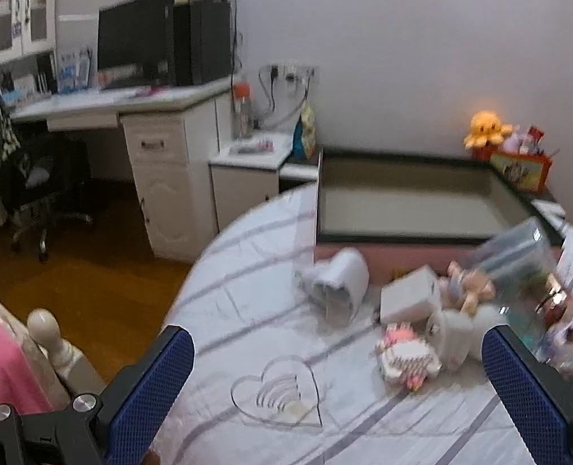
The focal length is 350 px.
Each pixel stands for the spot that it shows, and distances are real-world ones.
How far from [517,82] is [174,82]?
4.837ft

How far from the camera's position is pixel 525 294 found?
290 millimetres

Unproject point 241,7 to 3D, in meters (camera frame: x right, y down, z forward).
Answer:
(-0.243, -1.038, 1.367)

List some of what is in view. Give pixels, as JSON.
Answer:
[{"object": "clear heart", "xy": [281, 393]}]

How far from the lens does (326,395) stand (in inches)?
9.25

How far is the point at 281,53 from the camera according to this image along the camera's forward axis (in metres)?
1.446

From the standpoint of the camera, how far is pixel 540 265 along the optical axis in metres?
0.269

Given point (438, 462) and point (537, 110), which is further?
point (537, 110)

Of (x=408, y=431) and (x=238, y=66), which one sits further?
(x=238, y=66)

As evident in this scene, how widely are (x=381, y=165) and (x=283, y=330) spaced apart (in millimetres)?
324

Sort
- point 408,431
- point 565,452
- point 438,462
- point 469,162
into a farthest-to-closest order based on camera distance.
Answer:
point 469,162 → point 408,431 → point 438,462 → point 565,452

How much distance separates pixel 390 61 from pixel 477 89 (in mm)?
407

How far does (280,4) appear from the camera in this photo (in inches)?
51.97

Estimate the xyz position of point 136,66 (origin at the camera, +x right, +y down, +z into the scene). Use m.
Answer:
(-0.817, -0.854, 1.568)

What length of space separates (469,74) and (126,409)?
1.602 m

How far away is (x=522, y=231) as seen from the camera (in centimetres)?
26.8

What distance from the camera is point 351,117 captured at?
151.0 cm

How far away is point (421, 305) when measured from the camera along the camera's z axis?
0.267 m
